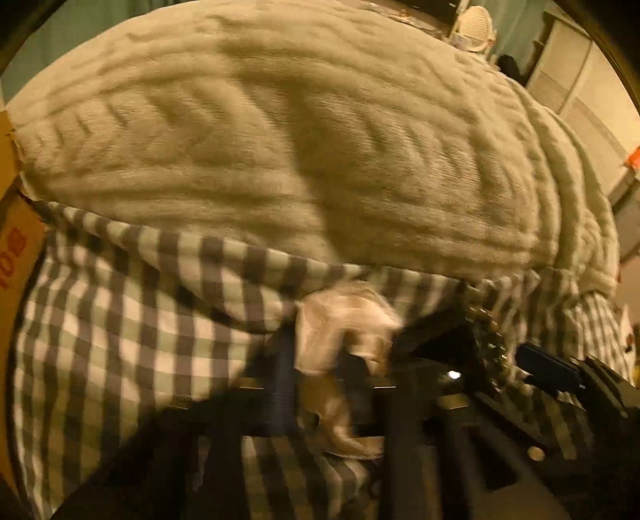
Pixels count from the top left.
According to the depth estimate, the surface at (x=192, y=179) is 8.2 centimeters from the camera.
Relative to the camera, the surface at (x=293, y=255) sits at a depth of 10.3 centimeters.
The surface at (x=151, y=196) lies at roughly 8.0 centimeters from the camera.
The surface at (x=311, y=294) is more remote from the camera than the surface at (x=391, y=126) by 3.2 centimeters.
